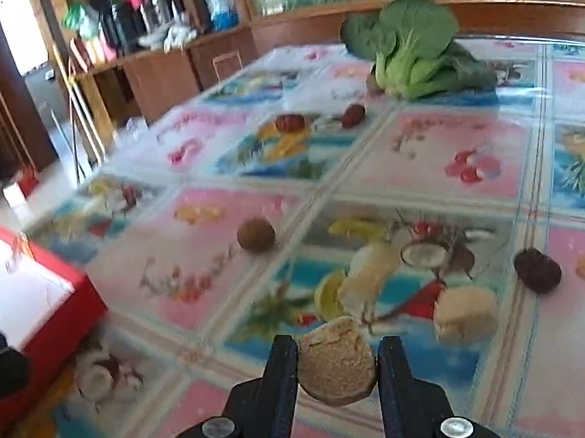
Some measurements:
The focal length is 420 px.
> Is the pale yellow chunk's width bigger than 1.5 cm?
yes
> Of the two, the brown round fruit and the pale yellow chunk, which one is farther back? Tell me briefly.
Probably the brown round fruit.
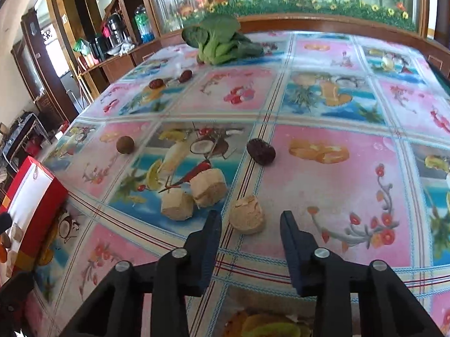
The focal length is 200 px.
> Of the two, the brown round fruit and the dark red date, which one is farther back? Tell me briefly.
Probably the brown round fruit.
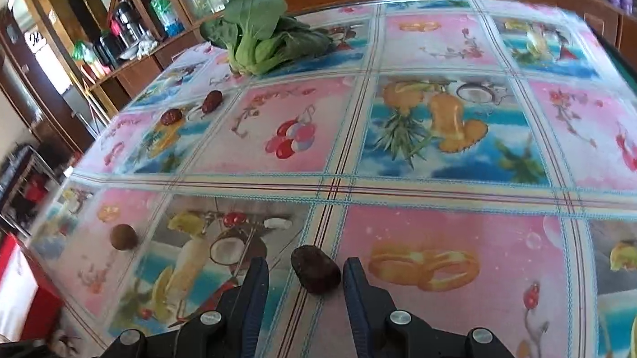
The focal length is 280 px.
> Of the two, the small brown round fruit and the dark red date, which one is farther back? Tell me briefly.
Probably the small brown round fruit.
